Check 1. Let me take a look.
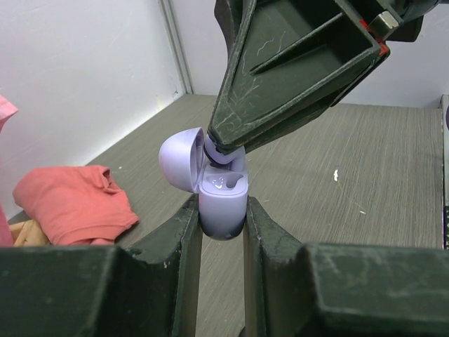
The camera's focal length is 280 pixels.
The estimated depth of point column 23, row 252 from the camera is 0.033 m.
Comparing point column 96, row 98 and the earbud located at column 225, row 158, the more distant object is point column 96, row 98.
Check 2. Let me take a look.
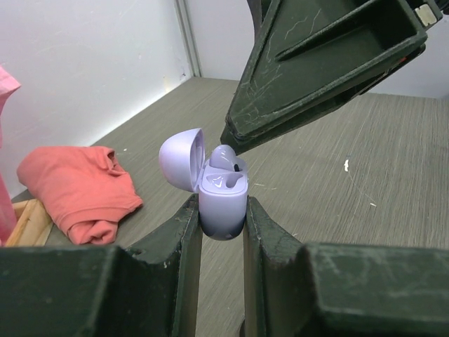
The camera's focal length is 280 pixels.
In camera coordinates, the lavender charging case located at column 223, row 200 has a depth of 0.106 m.
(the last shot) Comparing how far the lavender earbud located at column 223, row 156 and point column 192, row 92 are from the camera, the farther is point column 192, row 92.
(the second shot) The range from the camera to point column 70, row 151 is 0.505 m.
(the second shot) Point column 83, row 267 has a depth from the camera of 0.032 m.
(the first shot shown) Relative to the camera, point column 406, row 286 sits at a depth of 0.031 m.
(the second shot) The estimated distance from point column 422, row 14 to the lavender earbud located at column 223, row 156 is 0.100 m.
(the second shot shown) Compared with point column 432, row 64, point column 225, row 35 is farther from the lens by 0.212 m.
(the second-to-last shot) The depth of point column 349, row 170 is 0.477 m.
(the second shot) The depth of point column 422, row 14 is 0.109 m.
